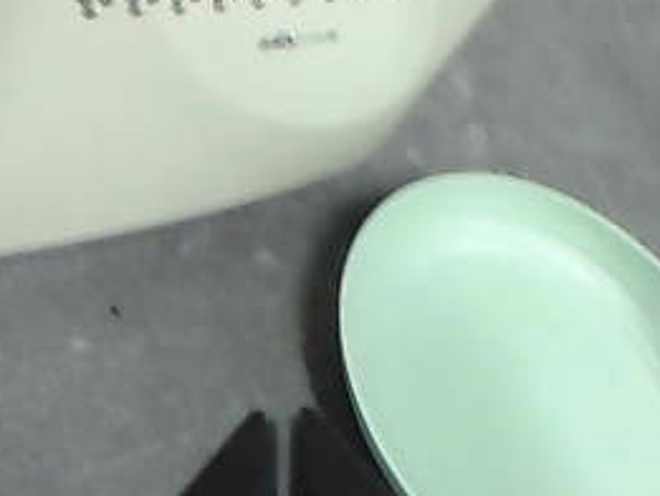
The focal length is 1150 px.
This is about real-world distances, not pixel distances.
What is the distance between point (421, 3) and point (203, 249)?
138 mm

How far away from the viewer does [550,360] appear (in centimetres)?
50.5

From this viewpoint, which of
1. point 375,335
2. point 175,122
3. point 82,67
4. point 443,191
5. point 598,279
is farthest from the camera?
point 598,279

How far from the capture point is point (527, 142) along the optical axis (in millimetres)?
594

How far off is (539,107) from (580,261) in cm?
11.1

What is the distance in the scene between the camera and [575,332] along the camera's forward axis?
52.4cm

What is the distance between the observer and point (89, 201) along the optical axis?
38.0 centimetres

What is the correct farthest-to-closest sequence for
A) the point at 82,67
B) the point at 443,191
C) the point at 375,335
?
1. the point at 443,191
2. the point at 375,335
3. the point at 82,67

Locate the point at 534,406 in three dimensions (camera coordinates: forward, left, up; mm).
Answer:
(485, -84, -65)

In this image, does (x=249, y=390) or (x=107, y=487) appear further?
(x=249, y=390)

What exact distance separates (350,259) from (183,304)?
70 millimetres

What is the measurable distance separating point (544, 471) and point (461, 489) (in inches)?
1.73

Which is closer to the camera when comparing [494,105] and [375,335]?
[375,335]

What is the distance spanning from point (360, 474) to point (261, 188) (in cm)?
34.7

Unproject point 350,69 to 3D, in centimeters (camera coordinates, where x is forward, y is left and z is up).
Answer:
(39.5, -0.7, 6.2)

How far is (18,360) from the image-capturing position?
391 millimetres

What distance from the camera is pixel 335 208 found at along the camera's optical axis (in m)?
0.50

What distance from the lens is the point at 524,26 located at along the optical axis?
2.152 feet

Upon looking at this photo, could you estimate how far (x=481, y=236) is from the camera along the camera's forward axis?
0.52 m

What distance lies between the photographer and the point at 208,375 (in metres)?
0.42

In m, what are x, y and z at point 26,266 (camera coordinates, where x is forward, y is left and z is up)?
(0.413, 0.110, -0.007)

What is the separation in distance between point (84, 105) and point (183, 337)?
12.7 centimetres

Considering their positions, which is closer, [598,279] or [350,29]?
[350,29]
